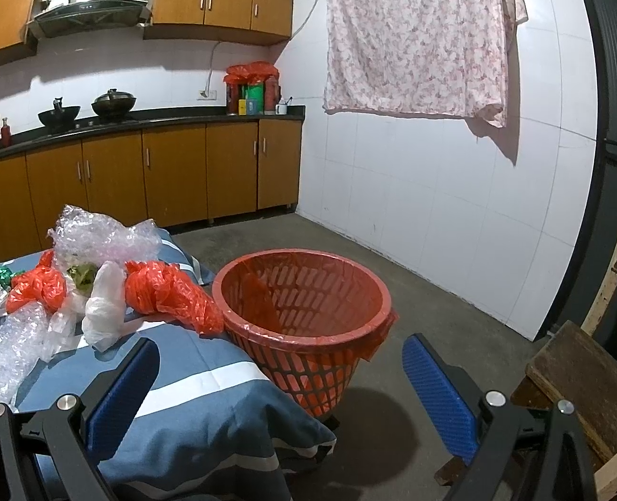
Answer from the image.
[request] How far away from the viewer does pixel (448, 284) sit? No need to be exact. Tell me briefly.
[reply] Roughly 1399 millimetres from the viewpoint.
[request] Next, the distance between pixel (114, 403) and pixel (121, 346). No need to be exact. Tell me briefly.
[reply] About 284 millimetres, straight-line.
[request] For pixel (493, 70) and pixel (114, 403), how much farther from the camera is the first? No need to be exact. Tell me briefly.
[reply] by 806 millimetres
